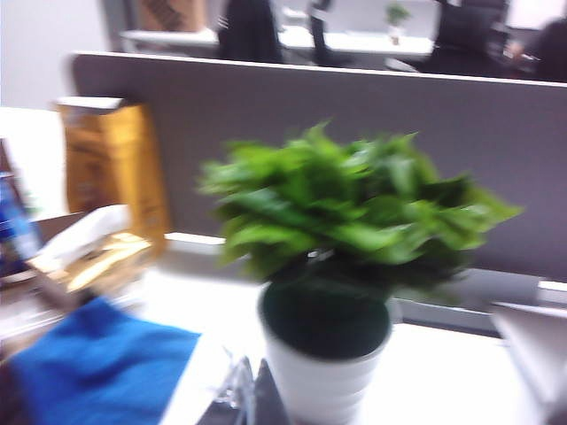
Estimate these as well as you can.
Question: camera to the surface at x=482, y=217 distance pls
(in centimetres) No need to be exact.
Answer: About 32 cm

Question: Is there a white plant pot in view? (Y/N)
Answer: Y

Question: What distance is the surface at x=515, y=358 from the camera at? (in centimetres) No need to be exact.
Answer: About 56 cm

